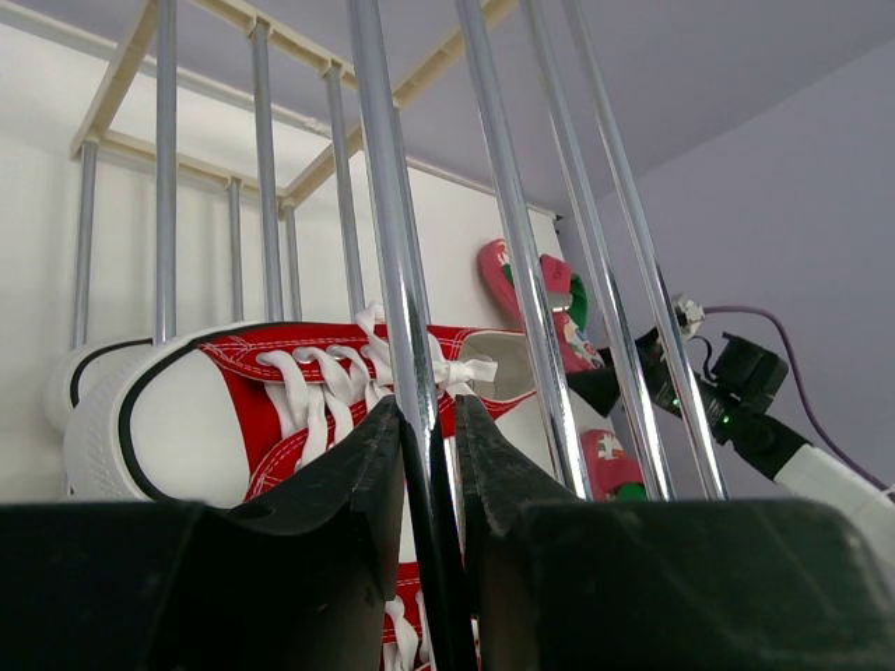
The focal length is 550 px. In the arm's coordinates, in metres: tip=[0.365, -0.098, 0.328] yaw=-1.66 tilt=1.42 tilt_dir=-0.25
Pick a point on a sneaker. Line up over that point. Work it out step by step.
Sneaker: at (225, 411)
Where the gripper would land: (261, 467)
Gap right in the picture: about -0.018 m
Gap up in the picture: about 0.018 m
Picture right, in the arm's axes = (cos(yaw), sin(yaw)) = (cos(-1.66), sin(-1.66)) = (-0.089, -0.996)
Picture up, in the arm's axes = (-sin(yaw), cos(yaw)) = (0.996, -0.089)
Move = gap right * picture right + gap up * picture up = -0.018 * (-0.089, -0.996) + 0.018 * (0.996, -0.089) = (0.020, 0.016) m
Target = tip + move = (0.365, -0.098) + (0.020, 0.016) = (0.385, -0.082) m
Length of the move = sqrt(0.020^2 + 0.016^2) = 0.026 m
Lined up to begin with (within 0.02 m)? 0.026 >= 0.02, so no
